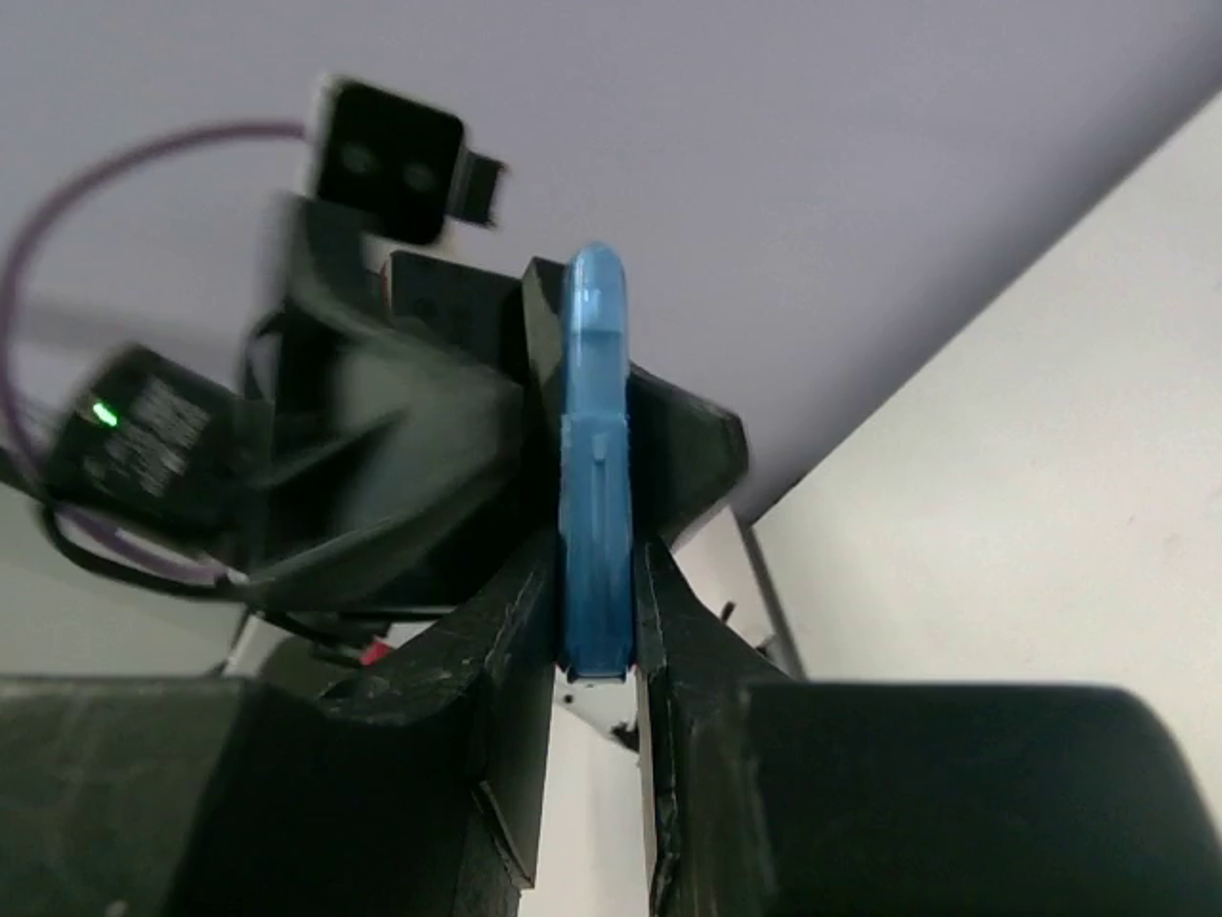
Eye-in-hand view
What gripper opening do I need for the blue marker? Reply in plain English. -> Something like 1.1cm.
